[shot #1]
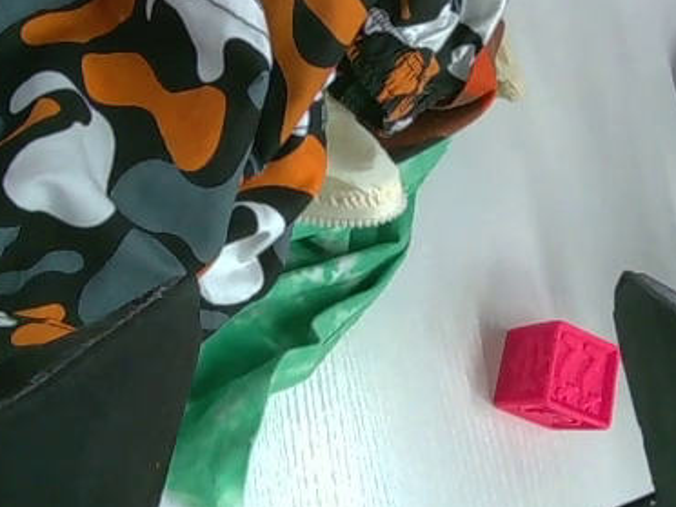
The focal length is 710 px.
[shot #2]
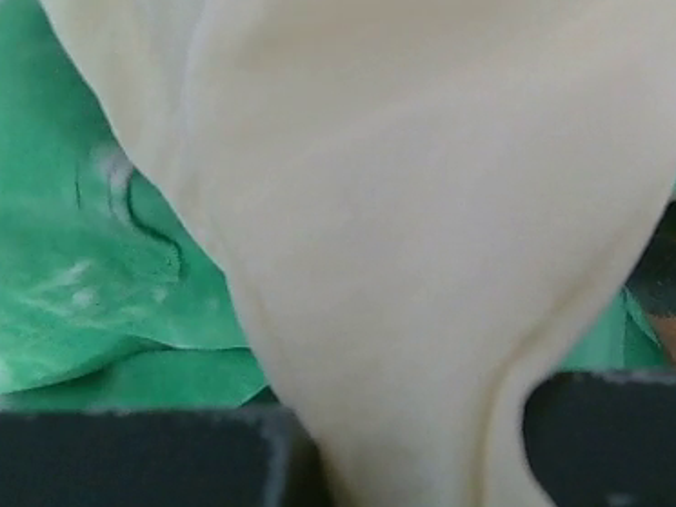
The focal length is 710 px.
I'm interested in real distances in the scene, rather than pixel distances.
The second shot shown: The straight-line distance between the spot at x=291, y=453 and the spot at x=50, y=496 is 1.1 cm.
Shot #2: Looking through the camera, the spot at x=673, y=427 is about 3.3 cm away.
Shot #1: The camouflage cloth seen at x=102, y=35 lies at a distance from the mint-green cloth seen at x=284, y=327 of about 20.2 cm.
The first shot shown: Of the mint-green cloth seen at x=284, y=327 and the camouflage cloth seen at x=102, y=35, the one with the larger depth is the mint-green cloth.
